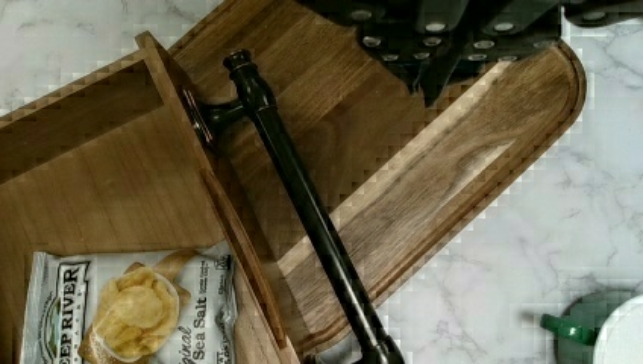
Where along the depth axis is point [41, 285], counting from the camera in centimeters?
Answer: Maybe 39.1 centimeters.
From the viewpoint of this shot, is point [605, 117] under 30 centimeters away? (Y/N)
Answer: N
Need the closer of point [146, 231] and point [179, 334] to the camera.
Answer: Point [179, 334] is closer.
how far point [41, 285] from point [605, 117]
[centimeters]
Answer: Roughly 52.5 centimeters.
What's the camera's distance to point [82, 91] in centimeters?
Answer: It's roughly 35.6 centimeters from the lens.
